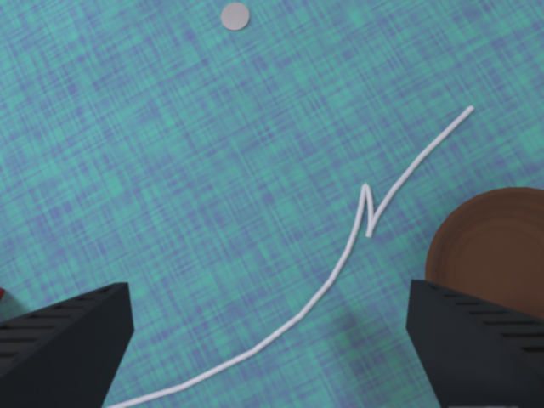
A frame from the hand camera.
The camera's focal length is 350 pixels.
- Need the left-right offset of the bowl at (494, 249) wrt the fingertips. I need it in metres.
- 0.139 metres to the right.
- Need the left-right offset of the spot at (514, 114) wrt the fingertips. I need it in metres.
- 0.159 metres to the right.
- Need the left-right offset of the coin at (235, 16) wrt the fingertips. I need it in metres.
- 0.024 metres to the left.
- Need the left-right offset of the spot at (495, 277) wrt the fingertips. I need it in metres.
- 0.139 metres to the right.
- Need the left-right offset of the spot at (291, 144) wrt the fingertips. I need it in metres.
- 0.015 metres to the right.
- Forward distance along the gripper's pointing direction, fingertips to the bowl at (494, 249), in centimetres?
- Around 10.0 centimetres forward.
